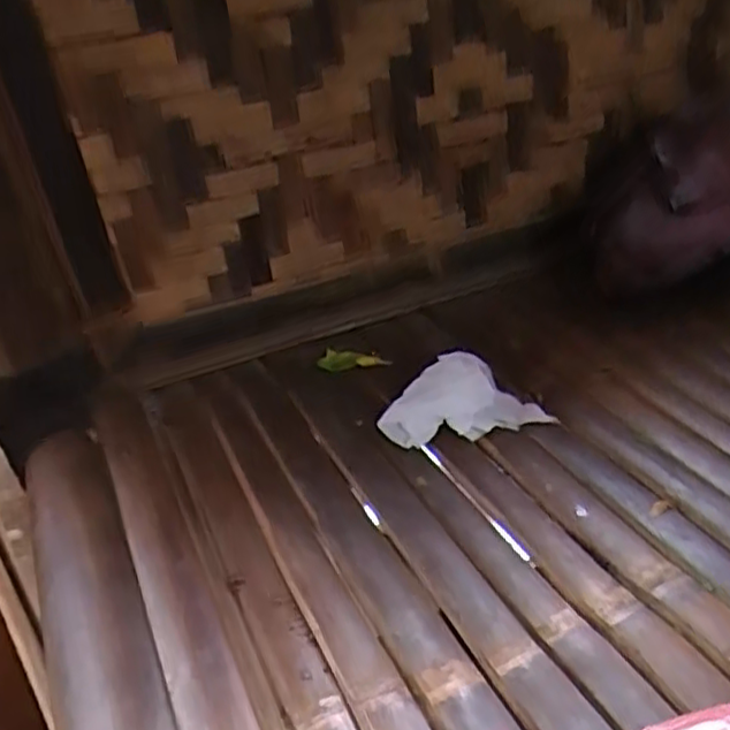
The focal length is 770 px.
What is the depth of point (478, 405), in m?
0.52
